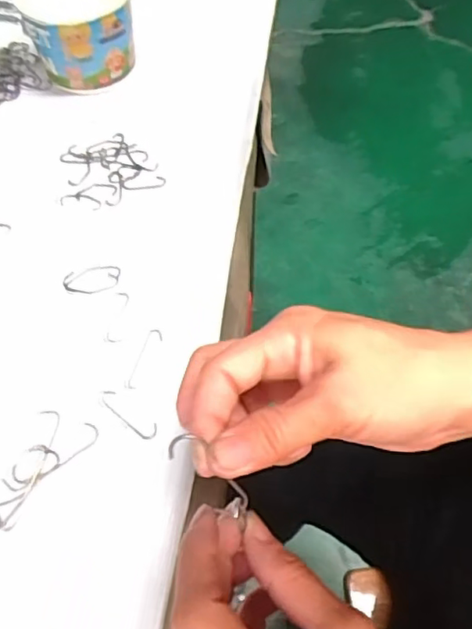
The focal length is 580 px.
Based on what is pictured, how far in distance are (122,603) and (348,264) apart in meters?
1.139

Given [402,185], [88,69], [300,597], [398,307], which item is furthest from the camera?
[402,185]

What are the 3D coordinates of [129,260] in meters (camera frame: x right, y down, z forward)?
(-0.076, -0.039, 0.415)

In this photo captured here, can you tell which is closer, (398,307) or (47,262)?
(47,262)

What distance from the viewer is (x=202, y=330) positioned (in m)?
0.386

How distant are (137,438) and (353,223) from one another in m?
1.170

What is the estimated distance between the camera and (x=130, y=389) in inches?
14.25

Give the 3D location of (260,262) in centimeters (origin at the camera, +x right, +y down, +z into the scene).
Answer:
(5.7, -12.2, 134.1)

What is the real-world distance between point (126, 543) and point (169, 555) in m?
0.024

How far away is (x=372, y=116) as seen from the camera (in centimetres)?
158.9

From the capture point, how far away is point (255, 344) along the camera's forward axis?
237 mm

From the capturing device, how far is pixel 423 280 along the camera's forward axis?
132.7 centimetres

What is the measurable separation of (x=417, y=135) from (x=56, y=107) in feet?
4.212

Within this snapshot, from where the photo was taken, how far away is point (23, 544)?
31.9cm

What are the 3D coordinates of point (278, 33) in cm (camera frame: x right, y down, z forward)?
(13.4, -88.5, 180.7)

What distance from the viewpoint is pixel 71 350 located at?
0.377m

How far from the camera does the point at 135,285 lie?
15.87 inches

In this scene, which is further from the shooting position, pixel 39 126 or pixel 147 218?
pixel 39 126

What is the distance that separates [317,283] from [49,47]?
3.067ft

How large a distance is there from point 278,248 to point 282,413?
3.829 ft

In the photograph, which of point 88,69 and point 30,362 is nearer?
point 30,362

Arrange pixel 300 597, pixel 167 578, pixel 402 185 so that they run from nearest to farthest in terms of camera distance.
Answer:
pixel 300 597 → pixel 167 578 → pixel 402 185

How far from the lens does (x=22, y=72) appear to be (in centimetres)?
52.2
